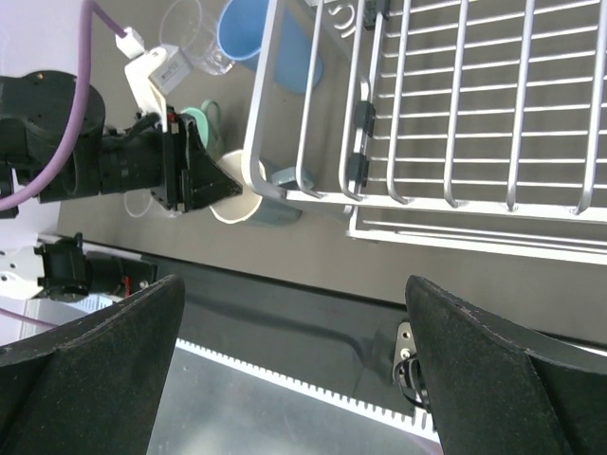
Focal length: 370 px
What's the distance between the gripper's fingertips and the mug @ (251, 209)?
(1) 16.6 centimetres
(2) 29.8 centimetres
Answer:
(2) 29.8 centimetres
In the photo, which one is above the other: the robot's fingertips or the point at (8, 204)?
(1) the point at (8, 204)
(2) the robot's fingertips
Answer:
(1) the point at (8, 204)
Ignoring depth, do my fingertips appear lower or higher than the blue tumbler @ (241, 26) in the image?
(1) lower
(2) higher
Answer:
(1) lower
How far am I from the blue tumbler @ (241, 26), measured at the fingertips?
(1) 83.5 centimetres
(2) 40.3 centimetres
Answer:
(2) 40.3 centimetres
